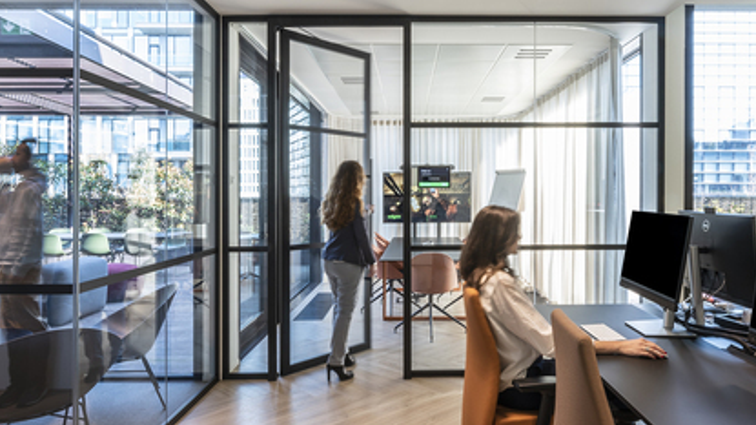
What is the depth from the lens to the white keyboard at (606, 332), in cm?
260.6
